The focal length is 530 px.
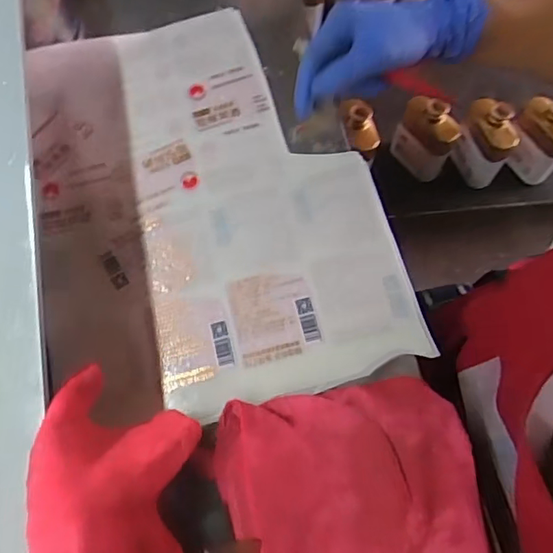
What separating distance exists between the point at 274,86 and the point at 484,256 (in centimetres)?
76.7

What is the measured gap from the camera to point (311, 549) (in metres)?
0.346

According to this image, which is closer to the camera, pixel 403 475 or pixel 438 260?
pixel 403 475

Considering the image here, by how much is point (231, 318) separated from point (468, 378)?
0.202 metres

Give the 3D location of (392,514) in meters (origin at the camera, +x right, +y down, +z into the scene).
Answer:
(0.076, 0.155, 0.348)

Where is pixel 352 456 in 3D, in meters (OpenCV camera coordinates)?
(0.051, 0.122, 0.361)

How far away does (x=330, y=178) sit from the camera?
478 millimetres

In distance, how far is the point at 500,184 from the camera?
105.9 cm

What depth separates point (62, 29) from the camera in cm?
54.2

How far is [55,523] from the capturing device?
268 mm

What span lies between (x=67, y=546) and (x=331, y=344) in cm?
23.8

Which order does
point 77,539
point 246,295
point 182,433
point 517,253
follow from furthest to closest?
point 517,253 → point 246,295 → point 182,433 → point 77,539

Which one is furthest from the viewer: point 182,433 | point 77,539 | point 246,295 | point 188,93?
point 188,93

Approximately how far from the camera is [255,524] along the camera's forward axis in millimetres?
359

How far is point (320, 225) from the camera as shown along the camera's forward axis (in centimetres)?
46.8

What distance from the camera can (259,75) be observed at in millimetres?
523

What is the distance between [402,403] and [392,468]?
0.150 ft

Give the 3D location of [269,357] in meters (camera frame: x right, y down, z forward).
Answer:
(-0.005, 0.066, 0.432)

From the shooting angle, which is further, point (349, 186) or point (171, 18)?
point (171, 18)

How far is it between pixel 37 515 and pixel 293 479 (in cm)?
16.1

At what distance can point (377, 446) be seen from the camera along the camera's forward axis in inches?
14.28

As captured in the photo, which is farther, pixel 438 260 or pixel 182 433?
pixel 438 260

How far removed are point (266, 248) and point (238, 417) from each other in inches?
5.85
